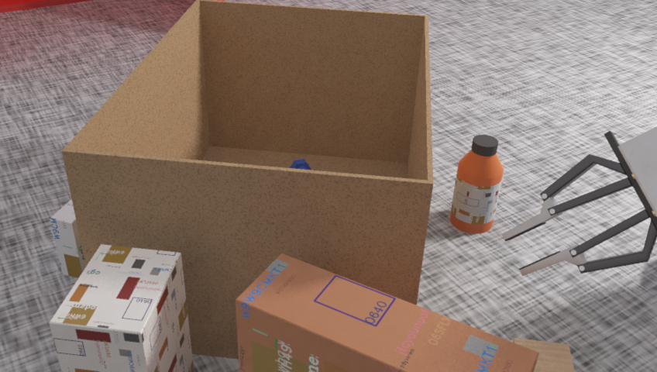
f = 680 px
Say the depth of pixel (x=402, y=85). Use mm. Answer in a sentence.
Pixel (x=402, y=85) appears at a camera distance of 913 mm.
Between the bottle @ (x=477, y=187) and pixel (x=402, y=85), how far is it? Use mm. Answer in a sentence.
The actual distance between pixel (x=402, y=85) and the bottle @ (x=477, y=187) is close to 189 mm.
I'd like the distance from the camera to the bottle @ (x=477, y=187). Use mm. Answer in a sentence.
Along the camera's viewing axis, the bottle @ (x=477, y=187) is 806 mm out.
What's nearer the camera in this picture, pixel (x=531, y=132) or pixel (x=307, y=83)? Answer in a sentence.
In this photo, of pixel (x=531, y=132) and pixel (x=307, y=83), the one closer to the camera is pixel (x=307, y=83).
Find out if pixel (x=53, y=79) is farther than 800 mm from the camera
Yes.
